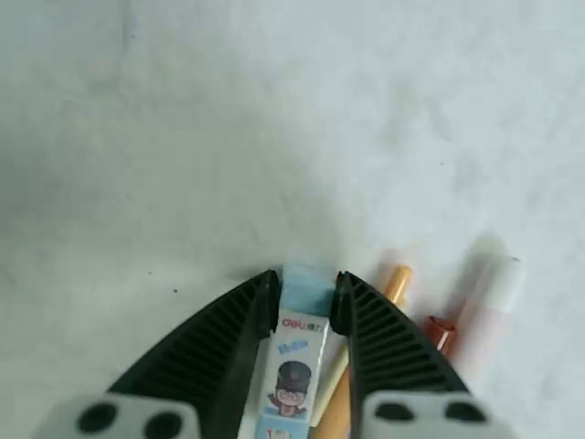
In camera coordinates, the pencil at (395,283) has a depth of 133 millimeters.
The depth at the eraser at (294,367) is 130 millimeters.
From where the picture was taken, the pen at (475,294) is about 138 millimeters away.
From the viewpoint of this photo, the spot at (508,361) is 147 millimeters away.
Going straight from the pen at (475,294) to the eraser at (294,367) covers 64 millimeters.
Seen from the camera, the spot at (291,176) lies at a depth of 125 millimeters.
Relative to the camera, the spot at (260,375) sits at a depth of 140 millimeters.
